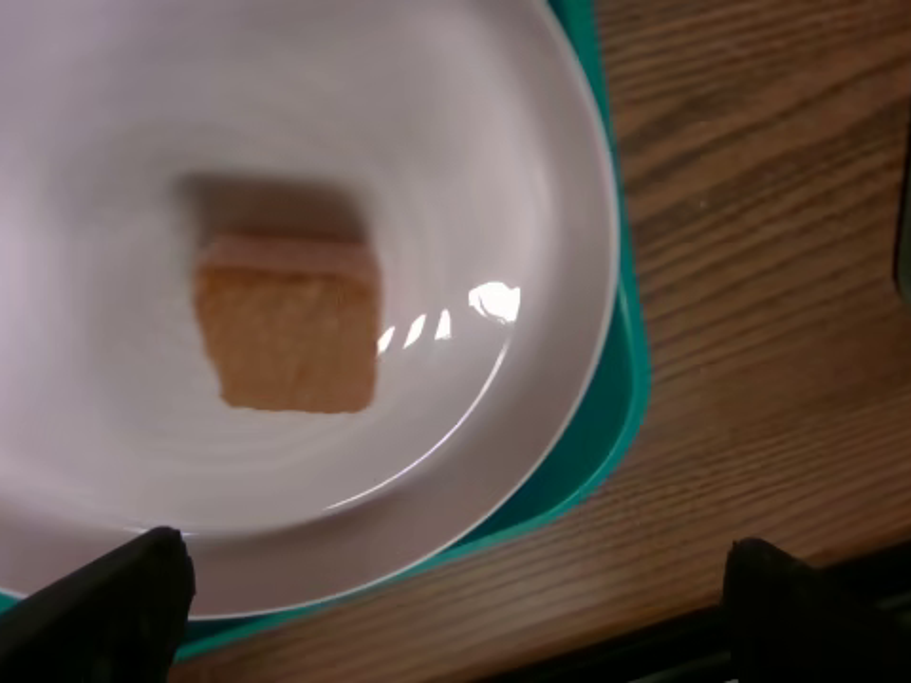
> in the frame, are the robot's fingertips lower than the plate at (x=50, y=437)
Yes.
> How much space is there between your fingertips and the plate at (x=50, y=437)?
~12.1 cm.
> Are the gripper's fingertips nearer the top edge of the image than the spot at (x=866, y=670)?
Yes.
